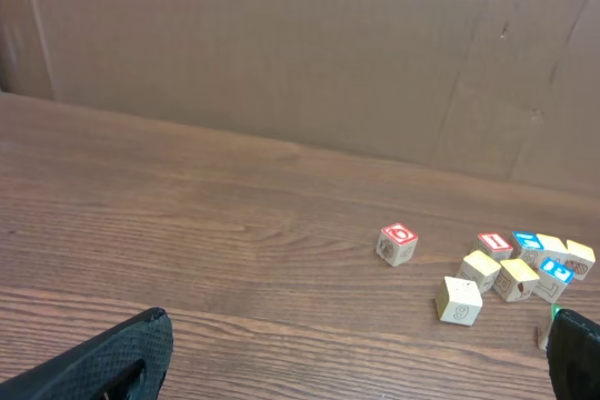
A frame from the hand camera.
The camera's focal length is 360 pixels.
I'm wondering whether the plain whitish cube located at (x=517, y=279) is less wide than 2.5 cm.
nope
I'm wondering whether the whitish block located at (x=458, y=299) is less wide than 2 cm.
nope
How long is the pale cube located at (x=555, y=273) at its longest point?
around 3.9 cm
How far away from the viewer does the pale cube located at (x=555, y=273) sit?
It's roughly 37.3 cm from the lens.
